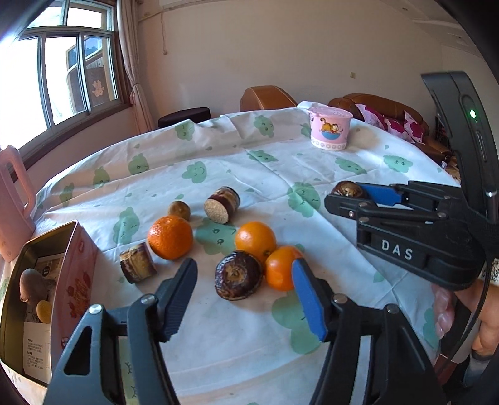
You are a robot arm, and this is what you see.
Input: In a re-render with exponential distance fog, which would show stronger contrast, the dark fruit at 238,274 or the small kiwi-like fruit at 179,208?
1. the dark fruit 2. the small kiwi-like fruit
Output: 1.
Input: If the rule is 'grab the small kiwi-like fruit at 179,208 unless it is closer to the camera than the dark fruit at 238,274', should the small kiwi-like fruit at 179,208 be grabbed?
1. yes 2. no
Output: 1.
